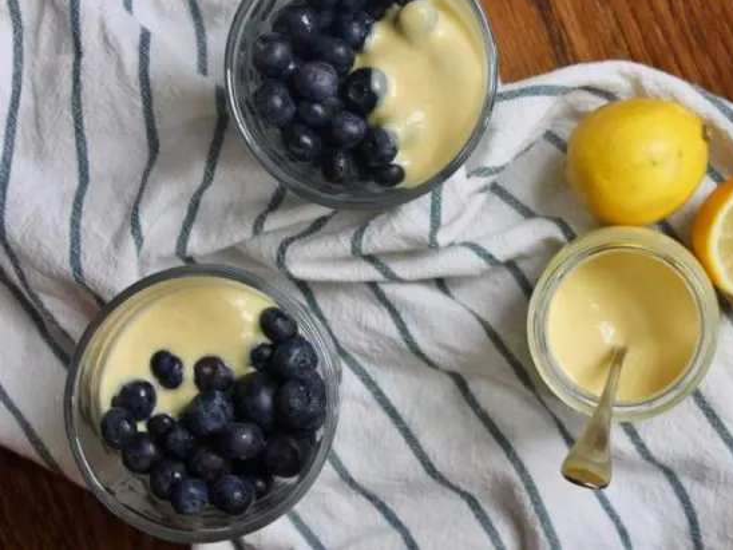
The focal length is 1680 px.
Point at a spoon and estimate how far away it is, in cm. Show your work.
Pixel: (595, 436)
Edge pixels: (582, 486), (622, 347)
Apparent size = sqrt((622 - 582)^2 + (486 - 347)^2) = 145 px
Real size: about 6.1 cm
Distance from the camera = focal length * real size / apparent size = 1680 * 6.1 / 145 = 70.7 cm
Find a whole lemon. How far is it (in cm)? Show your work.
Pixel: (637, 159)
Edge pixels: (570, 184), (705, 135)
Apparent size = sqrt((705 - 570)^2 + (184 - 135)^2) = 144 px
Real size: about 6.3 cm
Distance from the camera = focal length * real size / apparent size = 1680 * 6.3 / 144 = 73.5 cm
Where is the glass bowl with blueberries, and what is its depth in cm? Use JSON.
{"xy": [361, 71], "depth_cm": 70.6}
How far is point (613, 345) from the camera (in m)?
0.766
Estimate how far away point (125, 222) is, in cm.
76.7
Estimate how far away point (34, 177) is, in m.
0.776
